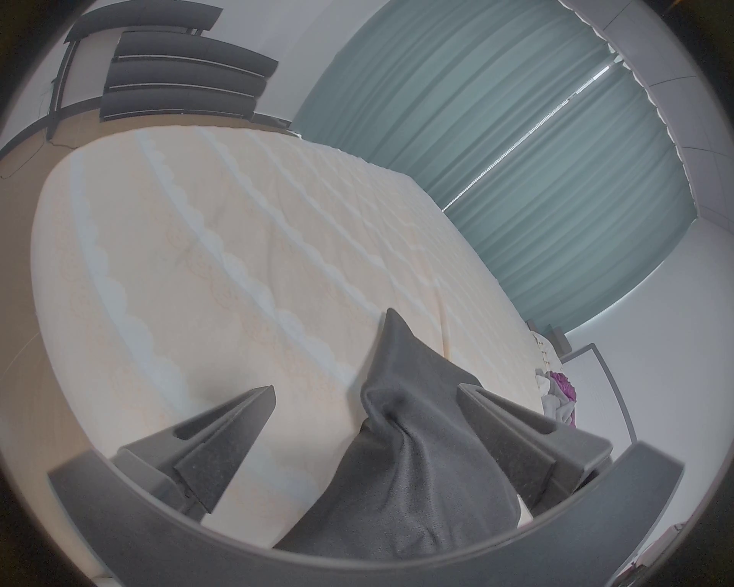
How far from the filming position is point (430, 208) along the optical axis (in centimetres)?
88.8

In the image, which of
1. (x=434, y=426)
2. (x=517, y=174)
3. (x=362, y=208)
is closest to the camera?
(x=434, y=426)

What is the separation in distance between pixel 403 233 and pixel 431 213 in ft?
1.721

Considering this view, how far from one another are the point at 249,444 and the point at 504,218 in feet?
5.734

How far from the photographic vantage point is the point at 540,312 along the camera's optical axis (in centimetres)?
146.2

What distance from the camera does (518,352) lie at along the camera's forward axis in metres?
0.570

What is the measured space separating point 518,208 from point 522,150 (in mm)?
429

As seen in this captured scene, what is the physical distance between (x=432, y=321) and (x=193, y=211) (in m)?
0.281

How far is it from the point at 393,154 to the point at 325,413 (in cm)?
172.9

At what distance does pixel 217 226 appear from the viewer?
122 millimetres

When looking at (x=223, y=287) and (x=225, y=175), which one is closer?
(x=223, y=287)

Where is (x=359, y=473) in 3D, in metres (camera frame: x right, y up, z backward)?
(-0.004, -0.102, -0.089)

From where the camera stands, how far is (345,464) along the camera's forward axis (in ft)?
0.307

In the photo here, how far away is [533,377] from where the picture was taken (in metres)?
0.585

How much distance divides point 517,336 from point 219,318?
0.974 meters

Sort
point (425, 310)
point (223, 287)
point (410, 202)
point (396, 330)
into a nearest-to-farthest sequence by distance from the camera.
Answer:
1. point (223, 287)
2. point (396, 330)
3. point (425, 310)
4. point (410, 202)

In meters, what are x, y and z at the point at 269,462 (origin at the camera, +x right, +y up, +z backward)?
(-0.049, -0.084, -0.074)

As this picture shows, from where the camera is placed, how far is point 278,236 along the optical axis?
0.159 metres

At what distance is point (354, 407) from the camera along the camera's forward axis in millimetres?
123

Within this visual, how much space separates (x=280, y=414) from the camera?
9.2cm

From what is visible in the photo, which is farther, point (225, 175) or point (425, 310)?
point (425, 310)

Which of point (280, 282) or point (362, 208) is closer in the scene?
point (280, 282)

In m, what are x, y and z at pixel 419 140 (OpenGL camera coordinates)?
(0.400, 1.160, -1.232)
